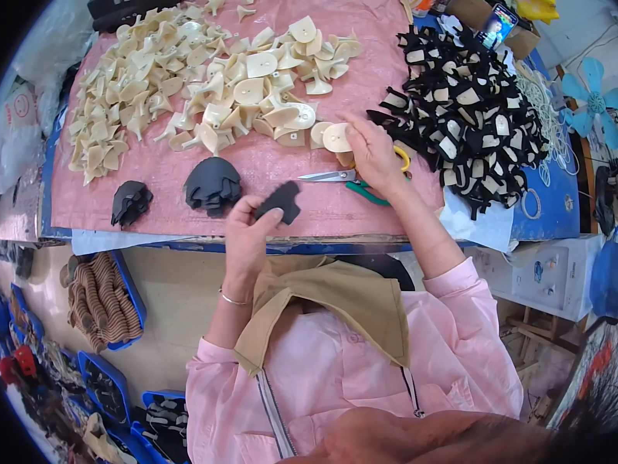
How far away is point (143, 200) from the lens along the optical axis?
37.6 centimetres

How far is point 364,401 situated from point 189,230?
37.5 cm

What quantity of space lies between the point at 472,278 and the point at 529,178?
0.390 metres

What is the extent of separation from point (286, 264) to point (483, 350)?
376 millimetres

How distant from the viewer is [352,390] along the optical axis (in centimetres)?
18.8

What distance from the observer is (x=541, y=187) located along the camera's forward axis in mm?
395

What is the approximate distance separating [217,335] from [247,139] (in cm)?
33.1

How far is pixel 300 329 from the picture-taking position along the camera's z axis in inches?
9.92

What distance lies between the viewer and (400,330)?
0.766 ft

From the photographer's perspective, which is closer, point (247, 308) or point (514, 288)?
point (247, 308)

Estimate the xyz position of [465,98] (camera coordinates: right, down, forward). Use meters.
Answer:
(0.275, -0.245, 0.306)

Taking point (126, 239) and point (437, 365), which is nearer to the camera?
point (437, 365)

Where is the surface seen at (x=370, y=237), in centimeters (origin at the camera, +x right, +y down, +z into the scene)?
(10.5, 1.0, 40.0)

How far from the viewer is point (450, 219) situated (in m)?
0.396

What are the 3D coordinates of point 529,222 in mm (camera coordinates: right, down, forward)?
(545, -24, 400)

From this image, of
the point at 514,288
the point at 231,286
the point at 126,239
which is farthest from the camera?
the point at 514,288

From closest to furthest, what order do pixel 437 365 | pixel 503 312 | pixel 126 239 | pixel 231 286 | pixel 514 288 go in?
pixel 437 365
pixel 231 286
pixel 126 239
pixel 514 288
pixel 503 312

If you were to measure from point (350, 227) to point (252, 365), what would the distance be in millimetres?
268

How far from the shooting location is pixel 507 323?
1.054 metres

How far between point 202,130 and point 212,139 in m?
0.032

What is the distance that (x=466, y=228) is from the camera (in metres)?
0.395

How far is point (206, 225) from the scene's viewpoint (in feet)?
1.282

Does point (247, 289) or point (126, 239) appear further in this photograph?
point (126, 239)
